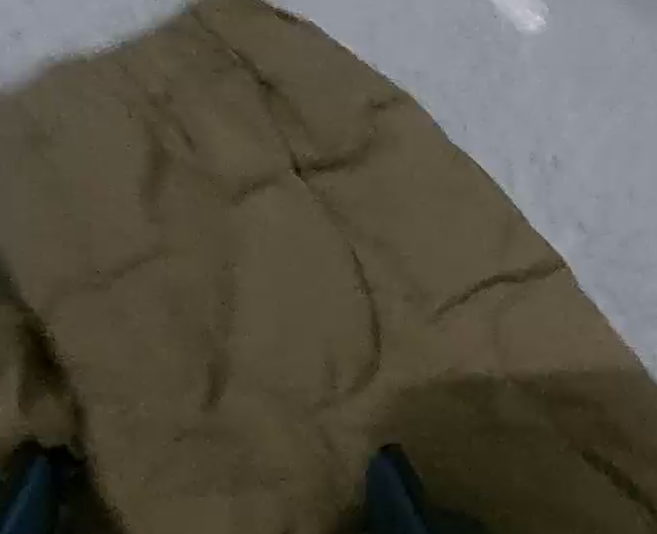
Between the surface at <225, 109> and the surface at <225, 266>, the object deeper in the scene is the surface at <225, 109>.
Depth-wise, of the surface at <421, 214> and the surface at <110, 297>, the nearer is the surface at <110, 297>.
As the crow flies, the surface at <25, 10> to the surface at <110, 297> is 5.2 in.
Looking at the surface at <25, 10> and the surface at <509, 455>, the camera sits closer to the surface at <509, 455>.
